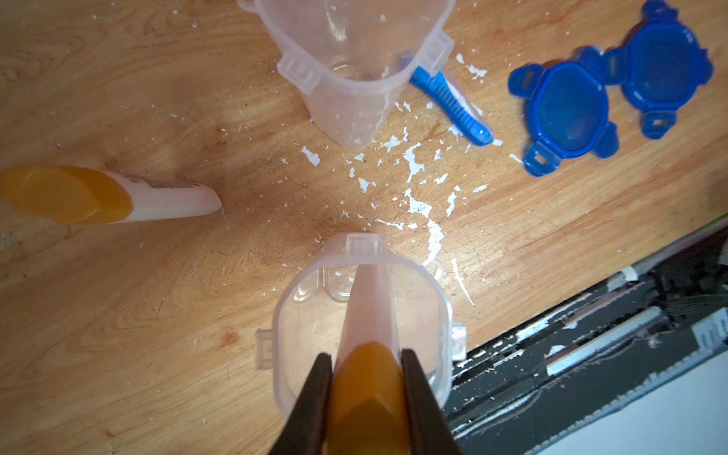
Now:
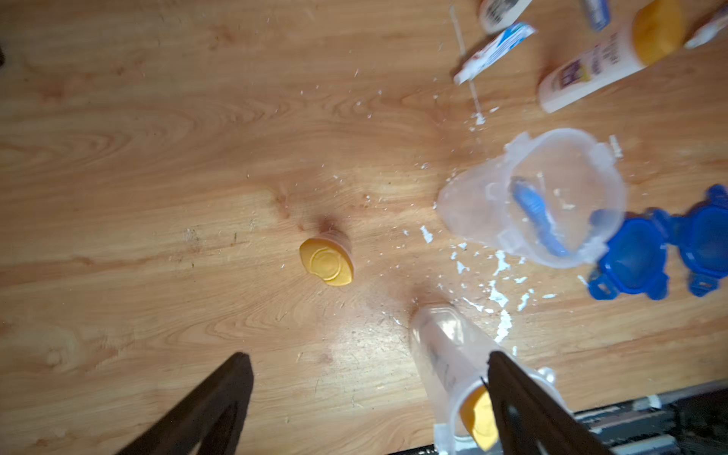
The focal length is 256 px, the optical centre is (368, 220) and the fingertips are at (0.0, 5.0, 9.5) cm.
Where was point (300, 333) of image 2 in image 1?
[188, 318]
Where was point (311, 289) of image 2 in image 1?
[185, 263]
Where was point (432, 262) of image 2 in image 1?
[328, 188]
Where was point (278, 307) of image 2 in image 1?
[151, 295]
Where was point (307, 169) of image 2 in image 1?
[133, 116]
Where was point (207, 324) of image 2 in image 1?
[68, 341]
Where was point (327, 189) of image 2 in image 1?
[168, 133]
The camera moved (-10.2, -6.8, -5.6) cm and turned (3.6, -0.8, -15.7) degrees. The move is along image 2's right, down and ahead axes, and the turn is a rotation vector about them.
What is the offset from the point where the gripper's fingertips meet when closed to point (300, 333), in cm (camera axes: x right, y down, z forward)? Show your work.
In image 1: (188, 318)
Lens distortion: small
Corrected for the turn = (188, 318) rotated by (-3.6, 0.8, 15.7) degrees = (168, 283)
Parallax in x = 168 - 300 = -132 px
Pixels from centre = 168 - 368 = -200 px
Depth = (focal length × move right - pixels from centre × move ahead) / parallax = (256 × (-10.2) - (-200) × (-5.6)) / (-132) = (-2611.2 - 1120) / (-132) = -3731.2 / (-132) = 28.3 cm
Right of the camera ≈ -7.6 cm
Down from the camera ≈ 11.8 cm
From the fingertips = (right, down, depth) - fingertips = (-7.6, 11.8, 28.3) - (0.0, 5.0, 9.5) = (-7.6, 6.8, 18.8) cm
Between the fingers? no
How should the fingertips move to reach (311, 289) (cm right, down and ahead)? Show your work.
In image 1: (185, 263)
Lens distortion: small
Corrected for the turn = (185, 263) rotated by (-3.6, 0.8, 15.7) degrees = (182, 228)
Parallax in x = 182 - 311 = -129 px
Pixels from centre = 182 - 368 = -186 px
Depth = (focal length × move right - pixels from centre × move ahead) / parallax = (256 × (-10.2) - (-186) × (-5.6)) / (-129) = (-2611.2 - 1041.6) / (-129) = -3652.8 / (-129) = 28.3 cm
Right of the camera ≈ -6.3 cm
Down from the camera ≈ 7.2 cm
From the fingertips = (right, down, depth) - fingertips = (-6.3, 7.2, 28.3) - (0.0, 5.0, 9.5) = (-6.3, 2.2, 18.8) cm
Between the fingers? no
